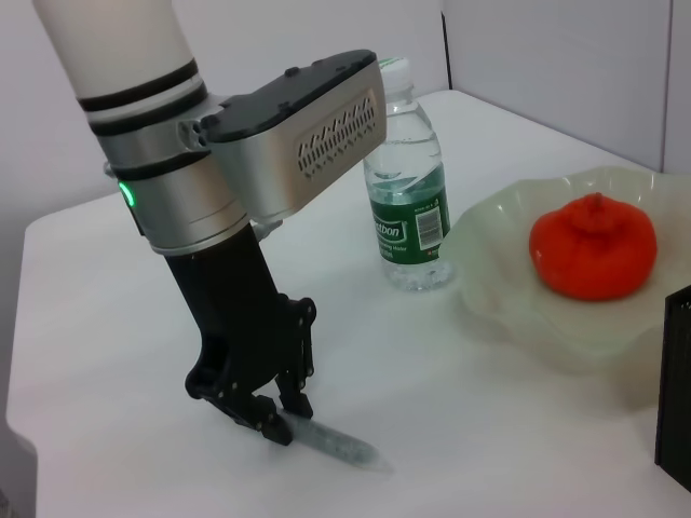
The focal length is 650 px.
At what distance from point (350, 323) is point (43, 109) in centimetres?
50.0

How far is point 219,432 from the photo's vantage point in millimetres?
434

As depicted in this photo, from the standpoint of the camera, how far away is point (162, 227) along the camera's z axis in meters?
0.315

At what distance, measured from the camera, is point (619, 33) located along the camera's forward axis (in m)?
0.605

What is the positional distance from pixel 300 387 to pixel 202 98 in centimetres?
19.1

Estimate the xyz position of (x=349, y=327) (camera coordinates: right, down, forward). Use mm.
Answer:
(-3, 52, 506)

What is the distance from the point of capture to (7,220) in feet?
2.662

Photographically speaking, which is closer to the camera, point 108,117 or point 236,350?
point 108,117

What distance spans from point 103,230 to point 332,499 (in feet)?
1.623

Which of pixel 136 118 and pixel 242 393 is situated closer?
pixel 136 118

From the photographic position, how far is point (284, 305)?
0.371 m

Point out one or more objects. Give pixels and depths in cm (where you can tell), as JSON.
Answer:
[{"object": "clear plastic water bottle", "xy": [409, 193]}, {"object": "red-orange wrinkled orange", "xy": [592, 246], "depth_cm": 45.6}]

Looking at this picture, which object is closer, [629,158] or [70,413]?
[70,413]

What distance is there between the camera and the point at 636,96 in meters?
0.614

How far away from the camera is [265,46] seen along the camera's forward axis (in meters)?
0.837

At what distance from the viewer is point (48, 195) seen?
81.8 centimetres

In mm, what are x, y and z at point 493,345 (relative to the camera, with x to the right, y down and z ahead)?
(98, 60, 457)

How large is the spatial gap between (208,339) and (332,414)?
0.113 m
